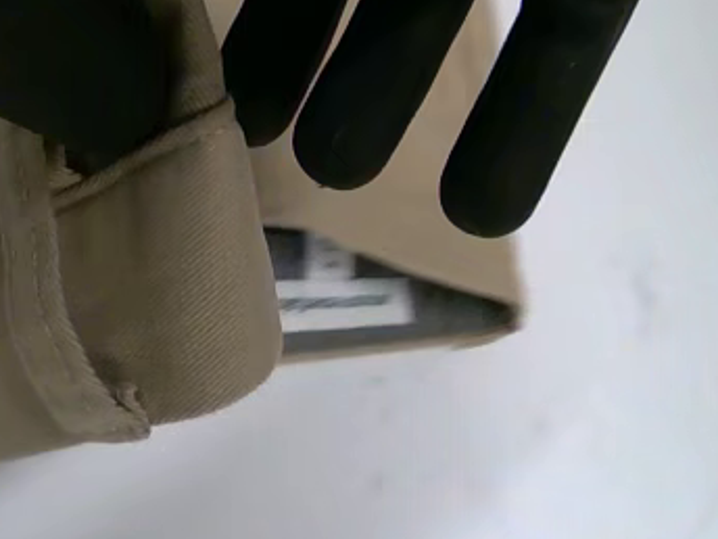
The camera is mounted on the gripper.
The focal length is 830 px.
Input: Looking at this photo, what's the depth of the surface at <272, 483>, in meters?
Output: ~0.263 meters.
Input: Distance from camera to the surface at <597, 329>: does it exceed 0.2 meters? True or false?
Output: True.
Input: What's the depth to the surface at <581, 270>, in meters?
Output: ~0.404 meters.
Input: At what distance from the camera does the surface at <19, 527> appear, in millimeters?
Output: ~209 millimeters.
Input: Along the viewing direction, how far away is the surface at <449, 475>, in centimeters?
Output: ~31.8 centimeters.
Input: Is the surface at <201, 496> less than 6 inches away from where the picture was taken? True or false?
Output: False.
